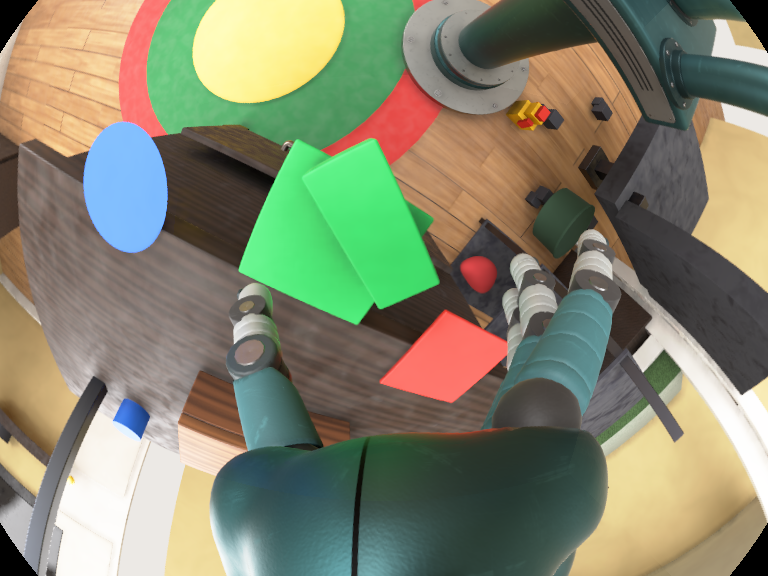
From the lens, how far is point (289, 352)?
0.247 metres

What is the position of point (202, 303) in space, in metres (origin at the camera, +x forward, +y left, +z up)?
(0.207, 0.164, -0.014)

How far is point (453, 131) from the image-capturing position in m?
0.844

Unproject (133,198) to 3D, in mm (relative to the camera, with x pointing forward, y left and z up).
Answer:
(145, 203, 73)

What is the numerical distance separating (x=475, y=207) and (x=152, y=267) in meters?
1.055

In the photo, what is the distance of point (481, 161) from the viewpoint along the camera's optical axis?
911mm

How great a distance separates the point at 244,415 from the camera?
0.075m

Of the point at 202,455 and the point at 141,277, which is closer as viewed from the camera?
the point at 141,277

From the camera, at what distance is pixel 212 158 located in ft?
1.341

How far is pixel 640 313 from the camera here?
72.8 cm

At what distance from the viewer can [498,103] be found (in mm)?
749

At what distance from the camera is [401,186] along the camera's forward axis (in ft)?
3.096

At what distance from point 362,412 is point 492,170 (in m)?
0.980

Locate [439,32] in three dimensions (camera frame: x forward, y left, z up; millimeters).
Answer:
(554, -169, 779)

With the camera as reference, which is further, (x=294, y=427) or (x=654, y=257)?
(x=654, y=257)

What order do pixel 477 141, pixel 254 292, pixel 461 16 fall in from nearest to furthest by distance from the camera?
pixel 254 292 < pixel 461 16 < pixel 477 141

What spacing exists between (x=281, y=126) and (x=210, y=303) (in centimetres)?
81.7

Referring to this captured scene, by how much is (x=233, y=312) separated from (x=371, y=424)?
0.922ft

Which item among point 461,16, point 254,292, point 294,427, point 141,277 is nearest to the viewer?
point 294,427

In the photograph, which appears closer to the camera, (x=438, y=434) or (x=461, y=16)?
(x=438, y=434)

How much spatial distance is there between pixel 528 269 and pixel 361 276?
9.7 cm

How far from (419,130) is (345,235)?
2.848 ft

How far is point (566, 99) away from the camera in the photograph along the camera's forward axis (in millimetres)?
761
